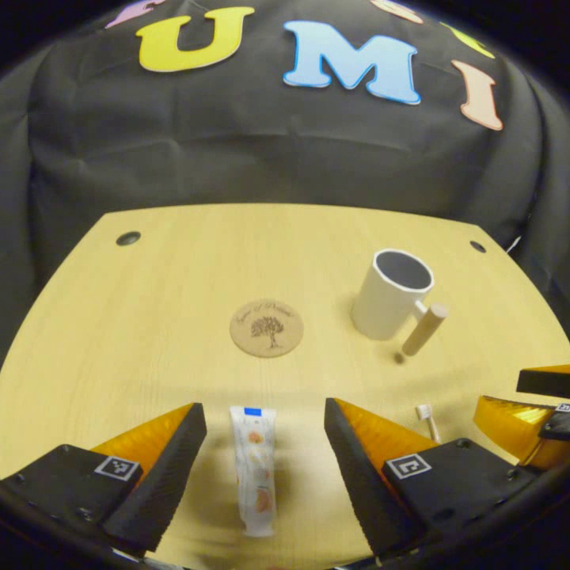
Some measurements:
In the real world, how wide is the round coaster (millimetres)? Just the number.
97
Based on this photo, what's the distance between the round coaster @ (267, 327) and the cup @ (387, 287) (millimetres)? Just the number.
160
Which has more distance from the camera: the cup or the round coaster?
round coaster
